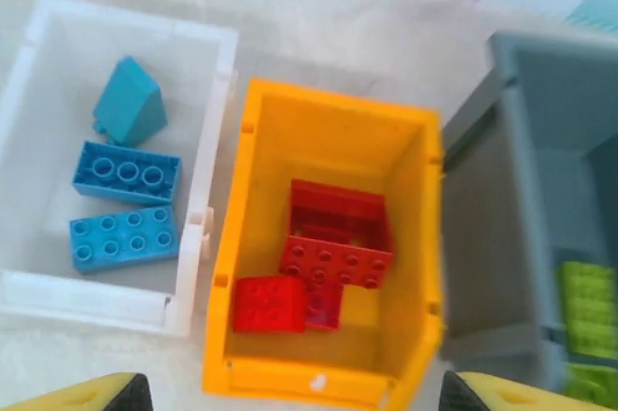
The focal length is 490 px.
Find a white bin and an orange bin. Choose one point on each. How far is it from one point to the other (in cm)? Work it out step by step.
White bin: pixel (13, 289), depth ≈ 26.4 cm
Orange bin: pixel (299, 382), depth ≈ 27.3 cm
Difference across the image ≈ 16.5 cm
Depth difference = 27.3 - 26.4 = 0.9 cm
Distance = √(difference across the image² + depth difference²) = √(16.5² + 0.9²) = 16.5 cm
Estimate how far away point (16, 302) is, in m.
0.267
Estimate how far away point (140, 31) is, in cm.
29.6
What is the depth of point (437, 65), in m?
0.412
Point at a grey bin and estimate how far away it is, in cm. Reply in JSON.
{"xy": [499, 224], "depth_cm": 26.7}
